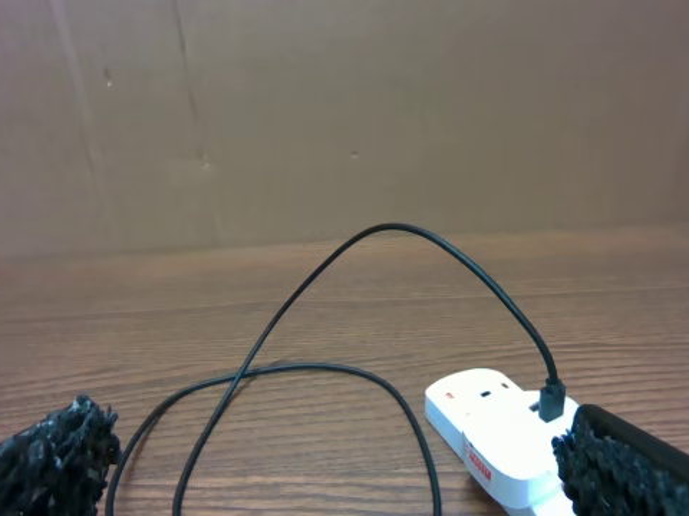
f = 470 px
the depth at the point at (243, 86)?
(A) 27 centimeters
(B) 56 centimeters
B
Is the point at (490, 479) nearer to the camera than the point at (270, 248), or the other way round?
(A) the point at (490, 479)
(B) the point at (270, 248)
A
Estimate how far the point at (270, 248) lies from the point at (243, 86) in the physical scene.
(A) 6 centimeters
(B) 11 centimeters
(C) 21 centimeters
C
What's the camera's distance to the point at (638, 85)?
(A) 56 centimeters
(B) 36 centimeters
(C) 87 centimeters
A
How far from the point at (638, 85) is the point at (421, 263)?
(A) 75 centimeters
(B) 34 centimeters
B
